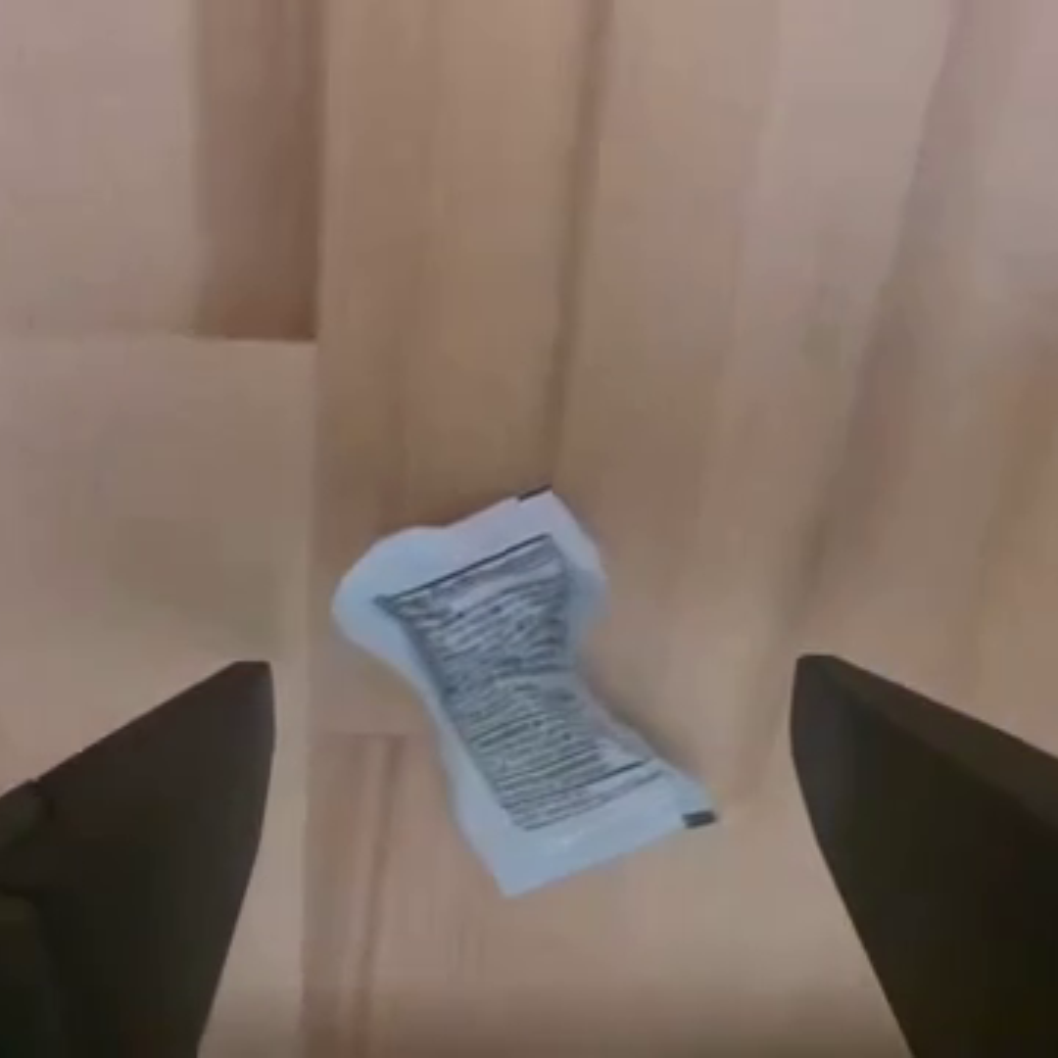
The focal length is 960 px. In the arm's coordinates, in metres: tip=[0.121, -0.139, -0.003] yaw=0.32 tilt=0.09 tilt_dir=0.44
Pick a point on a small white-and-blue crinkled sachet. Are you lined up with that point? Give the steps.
Small white-and-blue crinkled sachet: at (518, 700)
Going straight down, the gripper lands at: (530, 652)
Error right in the image ≈ 0.000 m
Error up in the image ≈ -0.007 m
Image right, in the arm's axes = (cos(yaw), sin(yaw)) = (cos(0.32), sin(0.32)) = (0.949, 0.315)
Image up, in the arm's axes = (-sin(yaw), cos(yaw)) = (-0.315, 0.949)
Move = error right × image right + error up × image up = 0.000 × (0.949, 0.315) + (-0.007) × (-0.315, 0.949) = (0.002, -0.007) m
New position = tip + move = (0.121, -0.139) + (0.002, -0.007) = (0.123, -0.146) m
Length of the move = √(0.002² + (-0.007)²) = 0.007 m
Lined up (within 0.02 m)? 0.007 < 0.02, so yes
